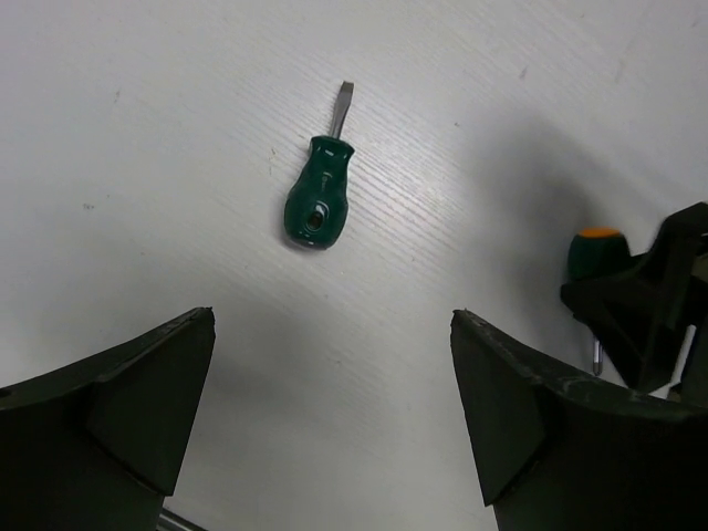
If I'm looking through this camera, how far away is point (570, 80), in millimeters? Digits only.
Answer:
266
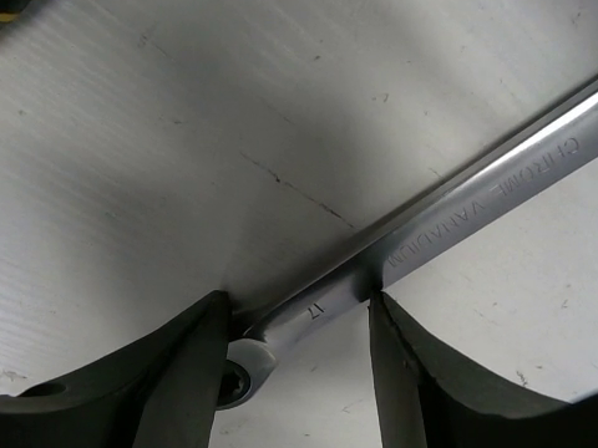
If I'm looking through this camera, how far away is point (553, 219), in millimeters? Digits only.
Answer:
141
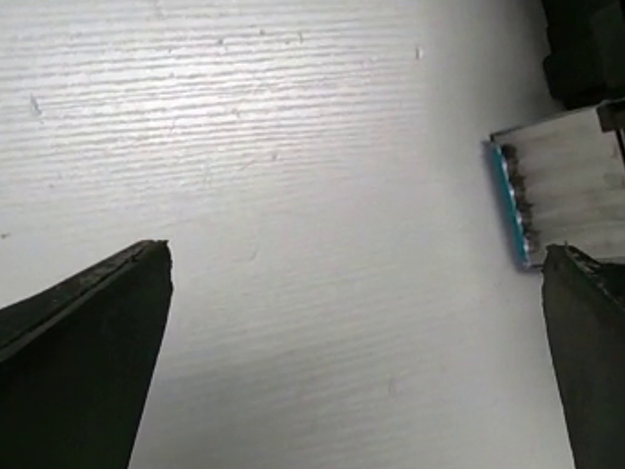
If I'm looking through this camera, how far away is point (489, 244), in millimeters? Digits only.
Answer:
333
